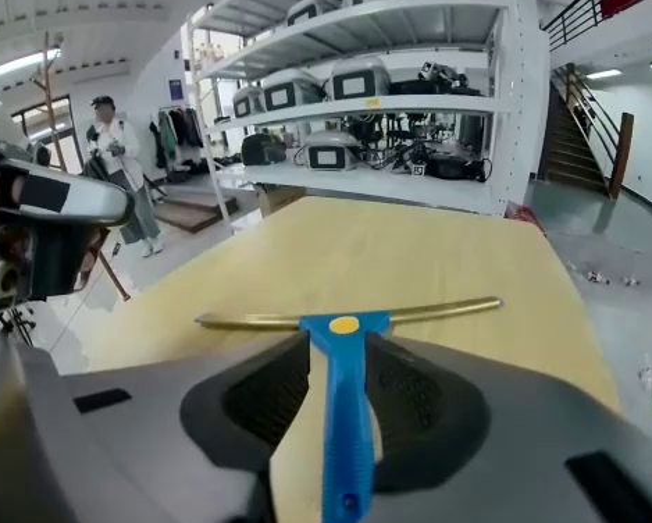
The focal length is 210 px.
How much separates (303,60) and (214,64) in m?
0.630

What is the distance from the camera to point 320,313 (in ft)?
0.765

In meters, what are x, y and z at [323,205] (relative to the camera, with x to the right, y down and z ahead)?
(-0.008, -0.144, 0.524)

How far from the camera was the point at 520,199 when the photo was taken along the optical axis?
2.885ft

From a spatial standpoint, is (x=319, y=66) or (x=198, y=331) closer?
(x=198, y=331)

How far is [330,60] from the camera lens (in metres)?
1.082

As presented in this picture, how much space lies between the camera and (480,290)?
0.741 ft

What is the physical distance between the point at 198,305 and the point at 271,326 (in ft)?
0.391

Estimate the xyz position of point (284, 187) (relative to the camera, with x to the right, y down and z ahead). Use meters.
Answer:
(-0.330, -0.572, 1.546)

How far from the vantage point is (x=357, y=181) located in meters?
1.040

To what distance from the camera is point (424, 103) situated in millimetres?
617

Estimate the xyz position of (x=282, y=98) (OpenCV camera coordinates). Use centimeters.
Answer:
(-26.1, -92.7, 97.7)

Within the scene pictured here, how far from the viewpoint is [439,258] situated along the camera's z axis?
0.947ft

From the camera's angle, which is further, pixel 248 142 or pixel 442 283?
pixel 248 142

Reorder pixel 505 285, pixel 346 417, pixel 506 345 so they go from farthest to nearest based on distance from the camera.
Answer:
pixel 505 285
pixel 506 345
pixel 346 417

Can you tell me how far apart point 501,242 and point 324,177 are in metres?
1.021

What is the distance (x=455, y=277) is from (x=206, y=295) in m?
0.339

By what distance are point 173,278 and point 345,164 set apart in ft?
3.664

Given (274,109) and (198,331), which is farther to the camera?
(274,109)

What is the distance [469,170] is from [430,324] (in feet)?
3.685

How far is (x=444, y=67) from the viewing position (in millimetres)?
631

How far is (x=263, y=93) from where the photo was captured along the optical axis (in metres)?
1.014

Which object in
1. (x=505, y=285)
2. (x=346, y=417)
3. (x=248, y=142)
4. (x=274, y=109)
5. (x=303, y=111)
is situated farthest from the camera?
(x=248, y=142)
